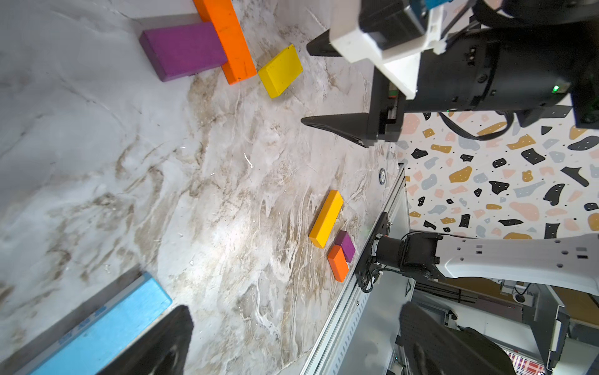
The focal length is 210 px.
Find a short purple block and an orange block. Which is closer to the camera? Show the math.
Short purple block: pixel (184, 50), depth ≈ 16.3 cm
Orange block: pixel (335, 257), depth ≈ 36.0 cm
Comparison: 16.3 < 36.0
Closer: short purple block
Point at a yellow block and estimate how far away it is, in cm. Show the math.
Pixel: (329, 212)
Endpoints: (315, 245), (338, 191)
Size in the image = √((338 − 315)² + (245 − 191)²) = 59 px
Real size ≈ 9.1 cm
Distance = focal length × real size ÷ size in the image = 210 × 9.1 ÷ 59 = 32.4 cm
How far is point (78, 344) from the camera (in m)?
0.129
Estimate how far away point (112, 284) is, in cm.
15.0
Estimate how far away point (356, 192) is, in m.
0.437
